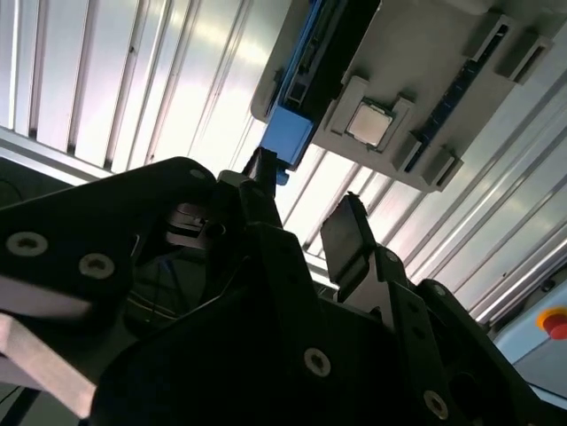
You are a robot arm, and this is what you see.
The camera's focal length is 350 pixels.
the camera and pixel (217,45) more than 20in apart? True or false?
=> False
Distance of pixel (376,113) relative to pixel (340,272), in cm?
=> Somewhere around 23.0cm.
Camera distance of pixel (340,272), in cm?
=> 12.8cm or so.
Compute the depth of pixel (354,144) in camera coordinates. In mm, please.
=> 341mm or so.
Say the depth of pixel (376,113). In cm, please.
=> I'd say 31.8cm.
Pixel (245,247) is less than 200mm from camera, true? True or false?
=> True
